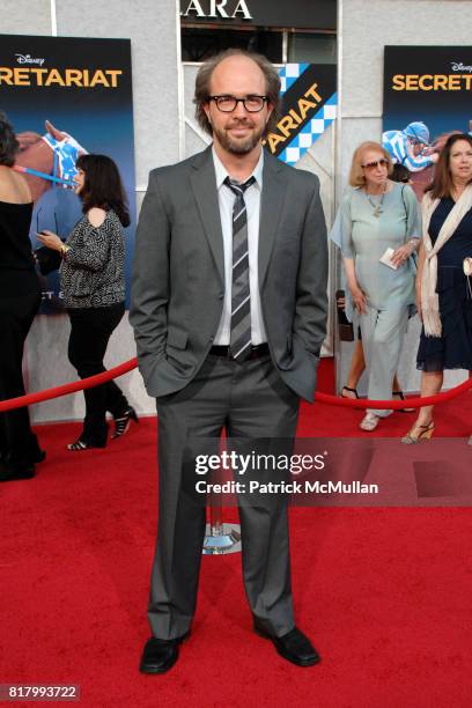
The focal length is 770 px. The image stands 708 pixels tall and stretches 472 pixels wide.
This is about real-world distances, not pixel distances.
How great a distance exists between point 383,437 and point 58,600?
2.56 meters

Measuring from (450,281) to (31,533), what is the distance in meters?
2.60

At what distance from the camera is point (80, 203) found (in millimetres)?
4887

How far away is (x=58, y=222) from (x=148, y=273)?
2907 millimetres

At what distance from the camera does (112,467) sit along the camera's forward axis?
4301 millimetres

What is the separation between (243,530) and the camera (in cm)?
238

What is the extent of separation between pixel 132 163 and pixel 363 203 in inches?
58.8

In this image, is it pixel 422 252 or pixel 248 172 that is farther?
pixel 422 252

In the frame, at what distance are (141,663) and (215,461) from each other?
0.67 metres

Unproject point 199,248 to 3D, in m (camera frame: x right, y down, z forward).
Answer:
(-0.10, -0.29, 2.12)

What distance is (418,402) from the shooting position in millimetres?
3256

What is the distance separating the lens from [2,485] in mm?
4055

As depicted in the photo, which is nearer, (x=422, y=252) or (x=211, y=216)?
(x=211, y=216)

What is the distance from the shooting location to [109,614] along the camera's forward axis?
2707mm

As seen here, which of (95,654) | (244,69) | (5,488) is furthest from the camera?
(5,488)

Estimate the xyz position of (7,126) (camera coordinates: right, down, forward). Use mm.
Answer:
(-1129, -1123, 3807)

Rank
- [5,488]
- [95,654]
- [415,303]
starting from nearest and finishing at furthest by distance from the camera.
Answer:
[95,654] < [5,488] < [415,303]

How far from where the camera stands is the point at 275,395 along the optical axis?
7.43 feet

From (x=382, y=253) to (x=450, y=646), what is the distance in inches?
113

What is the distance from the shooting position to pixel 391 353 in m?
4.89

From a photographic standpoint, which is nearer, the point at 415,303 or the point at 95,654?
the point at 95,654

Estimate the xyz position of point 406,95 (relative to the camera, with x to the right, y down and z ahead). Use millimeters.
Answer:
(1168, -1770, 5273)

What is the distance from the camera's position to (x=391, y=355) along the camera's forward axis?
489 centimetres
